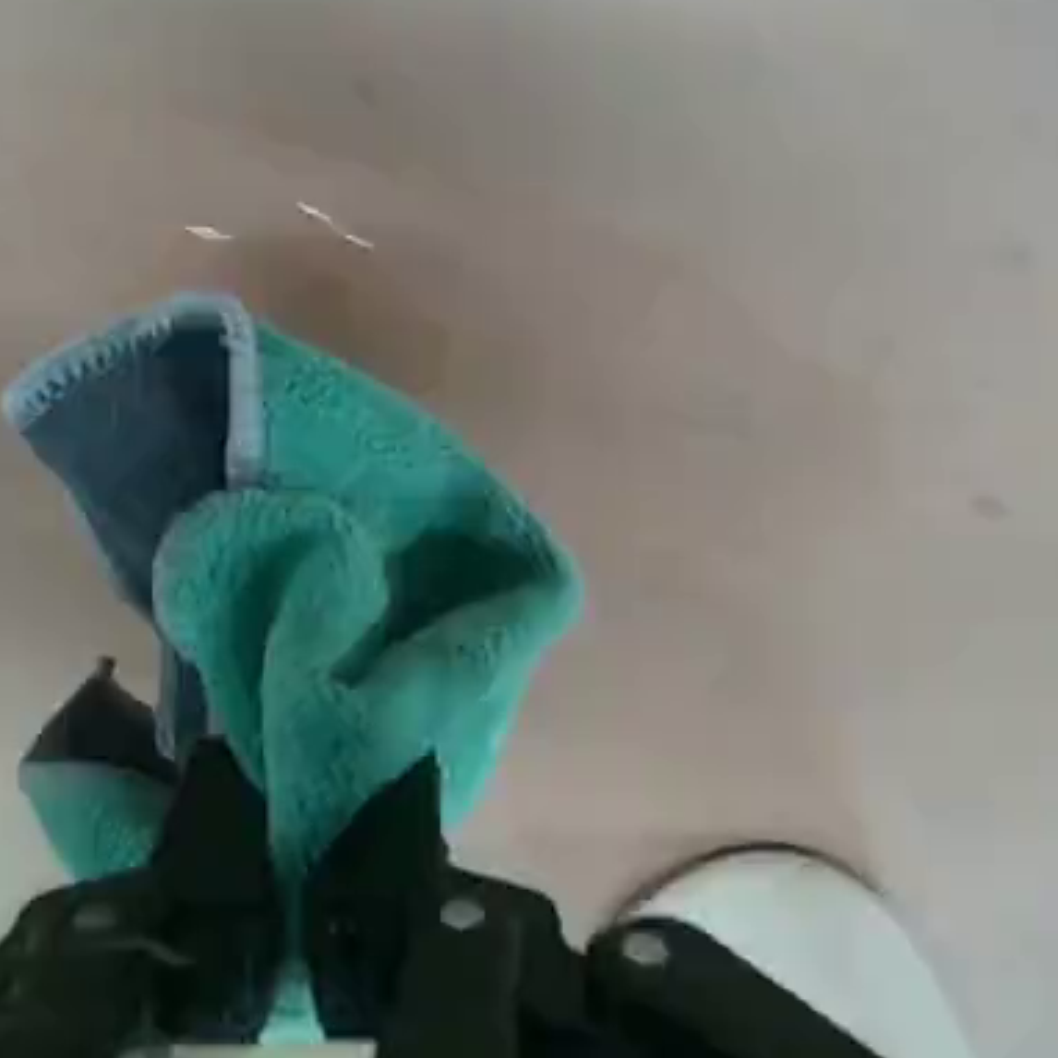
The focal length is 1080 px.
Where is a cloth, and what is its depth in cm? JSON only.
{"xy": [358, 599], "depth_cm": 13.6}
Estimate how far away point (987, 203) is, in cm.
30.2
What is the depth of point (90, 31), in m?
0.278
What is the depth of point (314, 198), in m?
0.301
